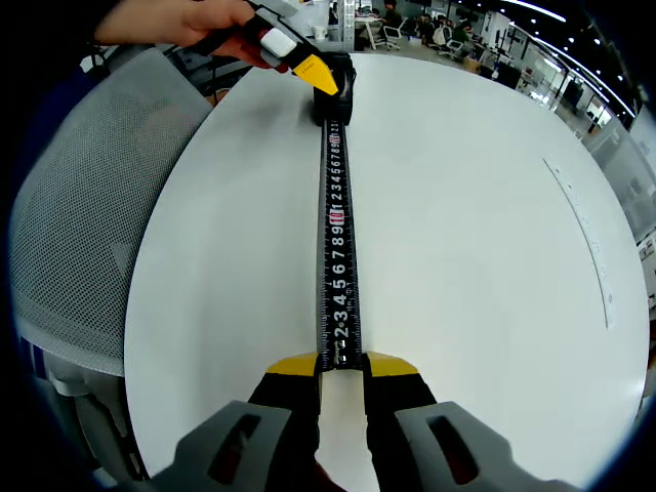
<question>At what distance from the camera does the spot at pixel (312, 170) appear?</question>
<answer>195 millimetres</answer>
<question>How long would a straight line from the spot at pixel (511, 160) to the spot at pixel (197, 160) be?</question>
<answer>422 millimetres</answer>
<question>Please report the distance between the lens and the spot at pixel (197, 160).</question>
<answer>219 millimetres</answer>
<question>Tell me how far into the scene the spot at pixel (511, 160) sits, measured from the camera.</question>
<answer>209 millimetres</answer>
